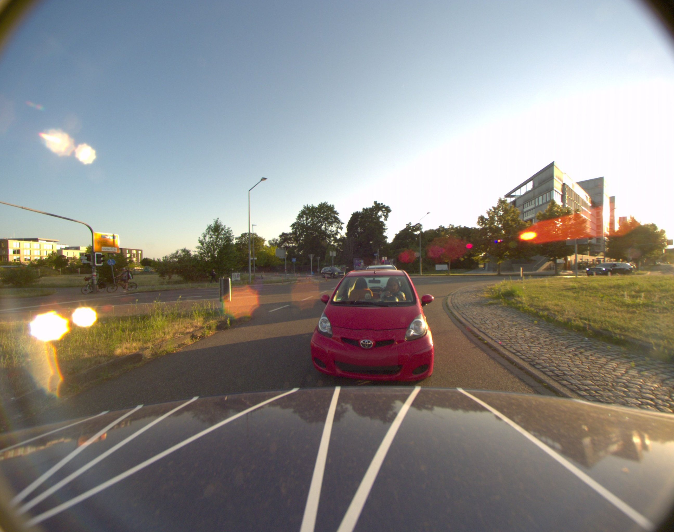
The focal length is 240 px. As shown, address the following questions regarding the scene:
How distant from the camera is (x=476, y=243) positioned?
41.6m

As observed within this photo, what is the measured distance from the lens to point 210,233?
94.3ft

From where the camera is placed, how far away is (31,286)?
23789 millimetres

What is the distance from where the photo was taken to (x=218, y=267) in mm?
28970

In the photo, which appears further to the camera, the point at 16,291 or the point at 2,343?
the point at 16,291

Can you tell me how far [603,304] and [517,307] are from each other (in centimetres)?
244

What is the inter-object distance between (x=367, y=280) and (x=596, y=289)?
12803 mm

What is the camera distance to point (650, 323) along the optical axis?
17.0ft

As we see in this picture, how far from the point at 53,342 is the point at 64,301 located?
14481 mm

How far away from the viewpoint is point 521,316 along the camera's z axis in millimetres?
6730

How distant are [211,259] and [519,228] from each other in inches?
1770

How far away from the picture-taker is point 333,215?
225 ft

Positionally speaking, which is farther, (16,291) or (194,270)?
(194,270)

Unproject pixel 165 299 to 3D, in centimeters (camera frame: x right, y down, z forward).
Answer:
(-1012, 183, 1387)

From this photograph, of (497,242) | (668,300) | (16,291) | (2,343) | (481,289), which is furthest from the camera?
(497,242)

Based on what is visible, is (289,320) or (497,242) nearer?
(289,320)

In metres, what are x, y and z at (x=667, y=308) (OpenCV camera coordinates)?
(9.05, 1.11, 6.51)

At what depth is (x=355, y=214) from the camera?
5504cm

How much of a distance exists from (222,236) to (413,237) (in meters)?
55.8

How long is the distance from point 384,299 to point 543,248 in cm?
5069

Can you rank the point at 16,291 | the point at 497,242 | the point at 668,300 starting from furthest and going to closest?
the point at 497,242 → the point at 16,291 → the point at 668,300

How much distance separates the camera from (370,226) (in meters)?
47.7

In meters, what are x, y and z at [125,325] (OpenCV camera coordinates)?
(-5.71, 1.52, 6.36)
